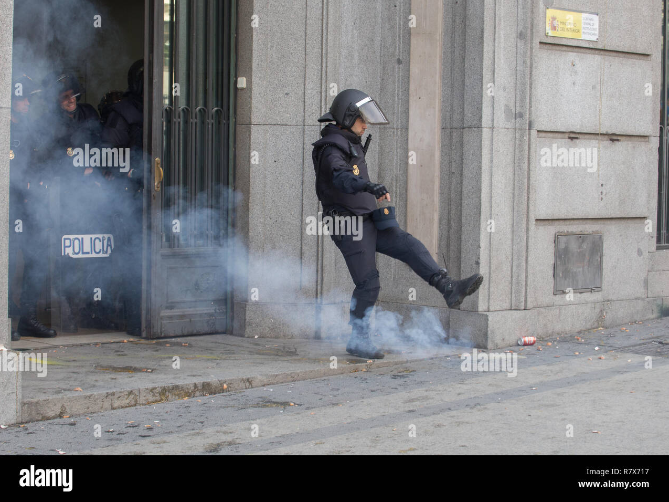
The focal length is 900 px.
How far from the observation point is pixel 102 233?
28.3 feet

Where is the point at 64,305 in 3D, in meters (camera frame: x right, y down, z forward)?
(-2.53, 0.51, 8.43)

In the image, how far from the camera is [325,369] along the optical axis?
705 cm

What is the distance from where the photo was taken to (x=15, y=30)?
29.6 ft

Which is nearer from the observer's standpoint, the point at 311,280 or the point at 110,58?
the point at 311,280

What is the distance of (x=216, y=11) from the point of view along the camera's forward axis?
8429 mm

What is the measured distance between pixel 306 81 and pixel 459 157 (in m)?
1.58

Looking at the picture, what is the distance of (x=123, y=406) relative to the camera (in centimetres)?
597

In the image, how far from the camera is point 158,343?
7960 millimetres

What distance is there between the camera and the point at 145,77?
317 inches

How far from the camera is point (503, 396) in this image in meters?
6.32

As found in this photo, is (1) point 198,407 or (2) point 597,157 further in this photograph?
(2) point 597,157

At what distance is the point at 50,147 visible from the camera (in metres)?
8.23

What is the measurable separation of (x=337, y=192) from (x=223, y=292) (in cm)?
194

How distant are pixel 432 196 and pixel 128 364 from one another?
328 cm

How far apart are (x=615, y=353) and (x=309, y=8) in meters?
4.16

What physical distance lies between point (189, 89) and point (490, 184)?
9.48 ft

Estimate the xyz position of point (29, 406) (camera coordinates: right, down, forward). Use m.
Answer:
(-1.88, 0.95, 5.54)

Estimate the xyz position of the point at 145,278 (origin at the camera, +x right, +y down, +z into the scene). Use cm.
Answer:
(-171, 24, 815)

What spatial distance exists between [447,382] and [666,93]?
537cm
